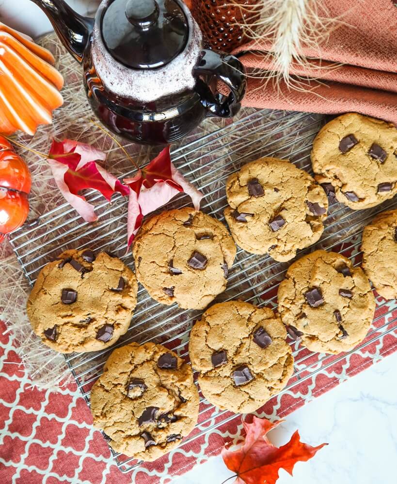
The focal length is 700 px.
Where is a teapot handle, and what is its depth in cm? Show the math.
Pixel: (224, 74)
Endpoints: (213, 51), (227, 117)
Span in pixels = sqrt((227 - 213)**2 + (117 - 51)**2) = 67 px
True span ~ 4.6 cm
Depth = focal length * true span / span in pixels = 700 * 4.6 / 67 = 48.1 cm
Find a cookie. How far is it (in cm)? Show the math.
Pixel: (145, 400)
Endpoints: (144, 460), (147, 342)
Span in pixels = sqrt((147 - 144)**2 + (460 - 342)**2) = 118 px
True span ~ 9.2 cm
Depth = focal length * true span / span in pixels = 700 * 9.2 / 118 = 54.6 cm
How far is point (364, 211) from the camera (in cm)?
59.1
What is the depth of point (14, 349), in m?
0.586
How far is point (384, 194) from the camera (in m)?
0.567
